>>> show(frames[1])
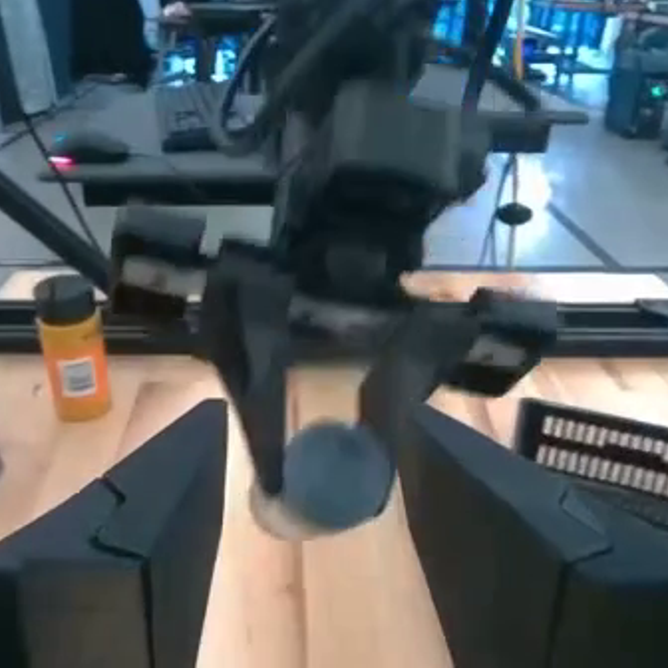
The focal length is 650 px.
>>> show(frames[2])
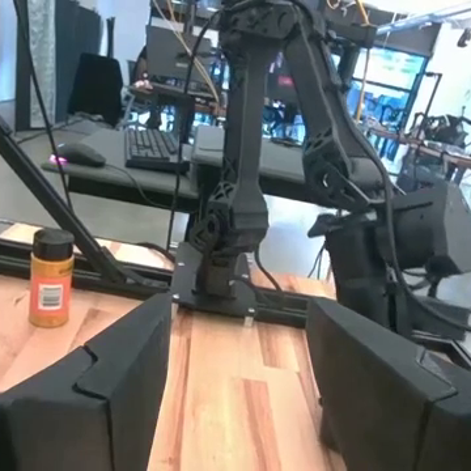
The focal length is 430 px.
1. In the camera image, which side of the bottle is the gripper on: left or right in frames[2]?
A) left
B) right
B) right
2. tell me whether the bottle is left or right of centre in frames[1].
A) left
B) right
A) left
